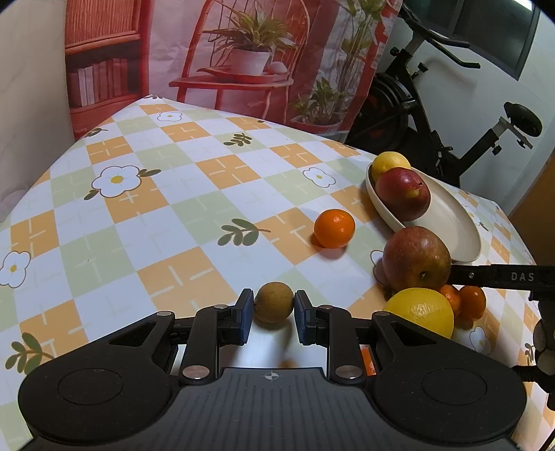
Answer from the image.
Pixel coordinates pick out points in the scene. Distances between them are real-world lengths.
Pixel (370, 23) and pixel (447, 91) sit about 63.9 centimetres from each other.
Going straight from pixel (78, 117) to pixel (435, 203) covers 79.7 centimetres.
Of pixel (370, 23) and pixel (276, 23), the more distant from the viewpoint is pixel (370, 23).
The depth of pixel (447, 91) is 104.8 centimetres.
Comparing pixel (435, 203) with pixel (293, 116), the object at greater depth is pixel (293, 116).
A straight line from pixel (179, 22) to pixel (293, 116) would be 61.5 centimetres long.
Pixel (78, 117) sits 46.5 centimetres from the camera.
